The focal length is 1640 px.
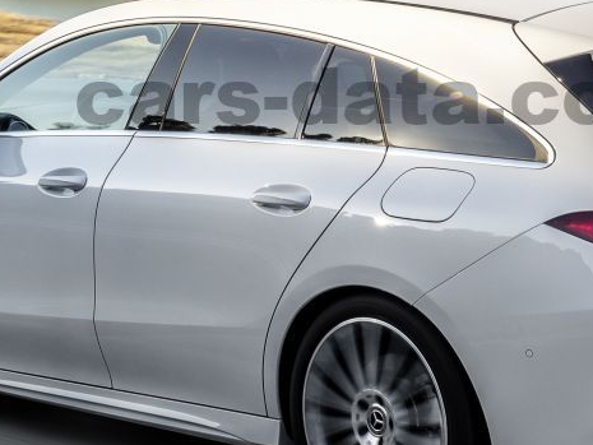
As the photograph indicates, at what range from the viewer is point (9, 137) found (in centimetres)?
555

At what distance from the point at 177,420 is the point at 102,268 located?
528mm

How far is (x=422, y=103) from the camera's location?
441 centimetres

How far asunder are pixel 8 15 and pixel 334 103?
17432 mm

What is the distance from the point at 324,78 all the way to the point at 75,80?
1239 mm

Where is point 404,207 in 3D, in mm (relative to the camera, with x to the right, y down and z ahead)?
(282, -40, 4255)

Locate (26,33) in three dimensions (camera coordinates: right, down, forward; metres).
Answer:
(-3.27, -2.29, 19.95)

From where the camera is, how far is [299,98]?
4.74m

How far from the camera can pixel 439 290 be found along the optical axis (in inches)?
162

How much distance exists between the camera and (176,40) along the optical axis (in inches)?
203

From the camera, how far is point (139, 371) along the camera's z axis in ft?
16.5

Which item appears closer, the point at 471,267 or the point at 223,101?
the point at 471,267

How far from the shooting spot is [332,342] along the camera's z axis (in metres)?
4.44

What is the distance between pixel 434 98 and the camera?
173 inches

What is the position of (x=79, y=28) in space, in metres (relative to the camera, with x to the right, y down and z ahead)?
(-0.72, -0.65, 5.48)

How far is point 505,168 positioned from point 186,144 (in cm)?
120

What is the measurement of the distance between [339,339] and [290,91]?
798mm

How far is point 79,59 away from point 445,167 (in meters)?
1.81

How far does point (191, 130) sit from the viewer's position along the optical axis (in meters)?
4.98
